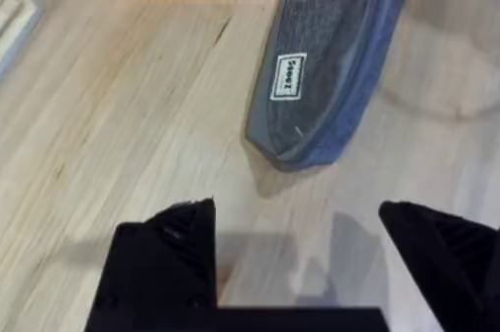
The camera is separated from the little white label by 24.6 cm.
Tip to tip, the little white label measures about 3.3 cm.
